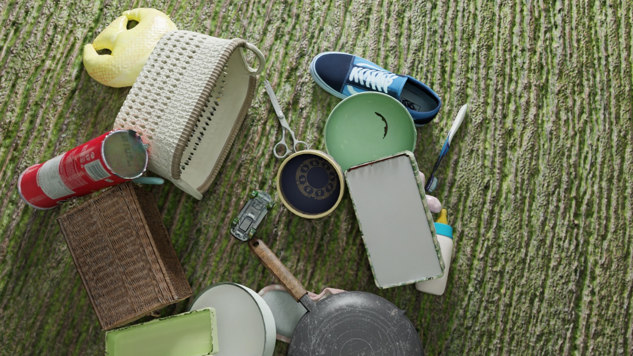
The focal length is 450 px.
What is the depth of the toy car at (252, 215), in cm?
75.1
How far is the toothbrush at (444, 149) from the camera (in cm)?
83.1
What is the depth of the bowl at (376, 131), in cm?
77.0
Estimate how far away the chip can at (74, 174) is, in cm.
64.4
